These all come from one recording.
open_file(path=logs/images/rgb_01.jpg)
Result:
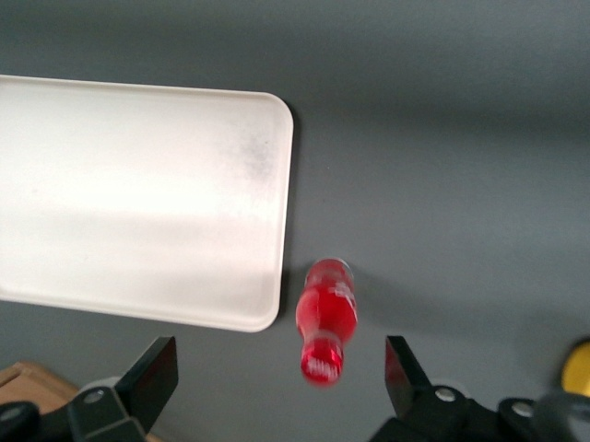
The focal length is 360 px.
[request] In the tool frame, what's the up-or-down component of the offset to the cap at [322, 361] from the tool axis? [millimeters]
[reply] Down by 44 millimeters.
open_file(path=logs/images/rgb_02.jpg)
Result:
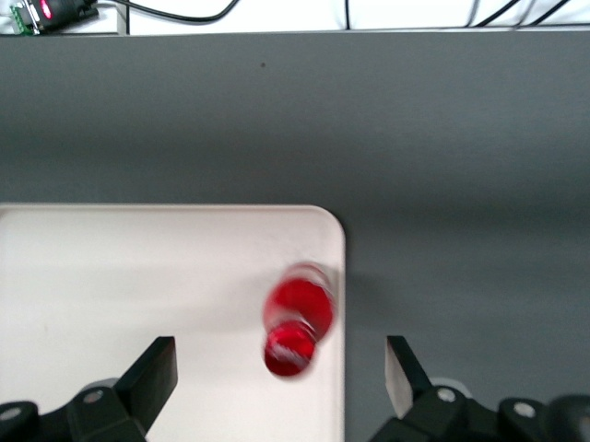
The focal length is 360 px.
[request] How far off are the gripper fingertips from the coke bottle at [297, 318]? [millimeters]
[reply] 51 millimeters.
